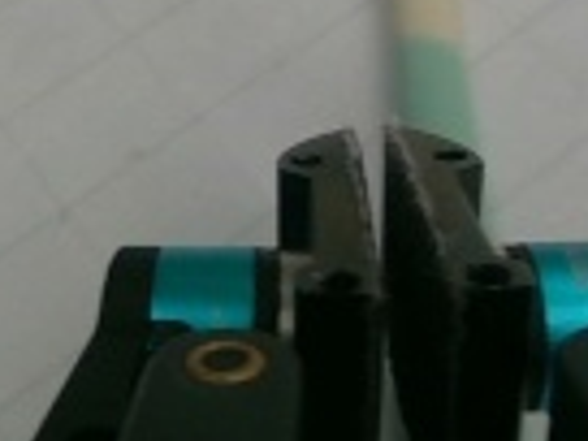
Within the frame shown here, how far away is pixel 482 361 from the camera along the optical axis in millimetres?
74

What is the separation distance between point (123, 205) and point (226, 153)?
1.7 cm

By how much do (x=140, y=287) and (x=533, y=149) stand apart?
7.7cm

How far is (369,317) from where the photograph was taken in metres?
0.07

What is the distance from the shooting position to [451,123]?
0.449 ft

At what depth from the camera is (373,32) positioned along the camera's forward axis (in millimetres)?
146

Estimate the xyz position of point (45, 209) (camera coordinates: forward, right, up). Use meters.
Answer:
(0.136, -0.036, 0.002)

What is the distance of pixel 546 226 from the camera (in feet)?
0.43

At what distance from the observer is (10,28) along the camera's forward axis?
0.15 meters

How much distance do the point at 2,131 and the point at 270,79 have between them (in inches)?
1.65

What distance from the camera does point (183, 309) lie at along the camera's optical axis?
76 mm

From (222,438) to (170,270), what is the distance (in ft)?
0.08

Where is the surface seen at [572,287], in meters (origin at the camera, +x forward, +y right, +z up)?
(0.077, 0.023, -0.005)

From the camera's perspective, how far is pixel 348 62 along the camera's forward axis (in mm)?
144

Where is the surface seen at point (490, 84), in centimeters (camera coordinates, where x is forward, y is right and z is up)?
(14.1, 2.9, 2.1)

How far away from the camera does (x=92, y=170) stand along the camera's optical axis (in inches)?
5.45
